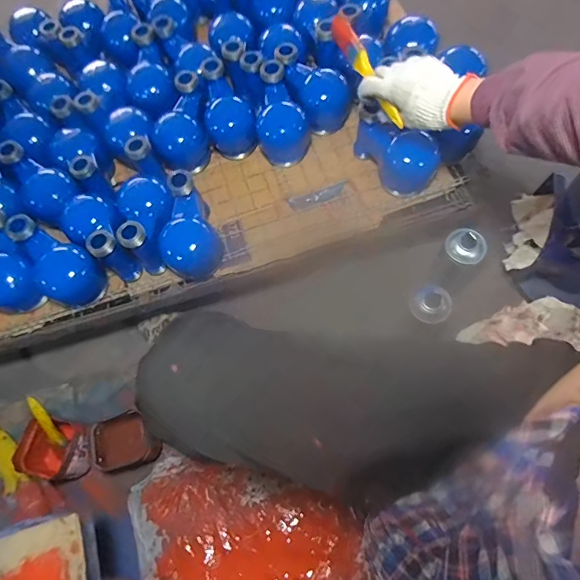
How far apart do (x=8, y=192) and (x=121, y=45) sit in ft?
1.19

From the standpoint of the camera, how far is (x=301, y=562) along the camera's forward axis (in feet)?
2.03

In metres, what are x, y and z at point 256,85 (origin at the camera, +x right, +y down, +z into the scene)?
(-0.061, -0.368, 0.738)

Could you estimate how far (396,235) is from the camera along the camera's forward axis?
720 mm

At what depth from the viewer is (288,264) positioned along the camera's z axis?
28.81 inches

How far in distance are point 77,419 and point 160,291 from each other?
0.876 ft

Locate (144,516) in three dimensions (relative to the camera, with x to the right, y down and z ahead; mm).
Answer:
(-229, 357, 647)

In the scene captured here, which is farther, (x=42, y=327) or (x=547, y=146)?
(x=42, y=327)

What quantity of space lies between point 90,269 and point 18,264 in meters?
0.11

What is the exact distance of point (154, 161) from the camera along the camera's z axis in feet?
2.26

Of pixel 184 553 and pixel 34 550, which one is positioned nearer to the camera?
pixel 34 550

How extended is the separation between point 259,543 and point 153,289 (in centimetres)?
43.9

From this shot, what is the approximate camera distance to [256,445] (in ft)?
0.94

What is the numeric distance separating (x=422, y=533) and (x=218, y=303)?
20.11 inches

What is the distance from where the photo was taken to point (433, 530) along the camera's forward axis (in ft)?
1.26

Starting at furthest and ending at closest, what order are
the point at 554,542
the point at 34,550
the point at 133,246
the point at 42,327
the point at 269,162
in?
the point at 269,162 > the point at 42,327 > the point at 133,246 > the point at 34,550 > the point at 554,542

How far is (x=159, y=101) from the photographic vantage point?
76.8 centimetres

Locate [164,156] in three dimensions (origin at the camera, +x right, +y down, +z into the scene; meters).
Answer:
(-0.222, -0.236, 0.726)

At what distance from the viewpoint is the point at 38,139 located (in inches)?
28.94

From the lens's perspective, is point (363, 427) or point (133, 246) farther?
point (133, 246)

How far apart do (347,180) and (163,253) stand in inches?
13.69

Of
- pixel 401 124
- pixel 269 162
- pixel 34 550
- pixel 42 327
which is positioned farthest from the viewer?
pixel 269 162

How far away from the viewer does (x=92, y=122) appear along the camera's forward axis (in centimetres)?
73.1
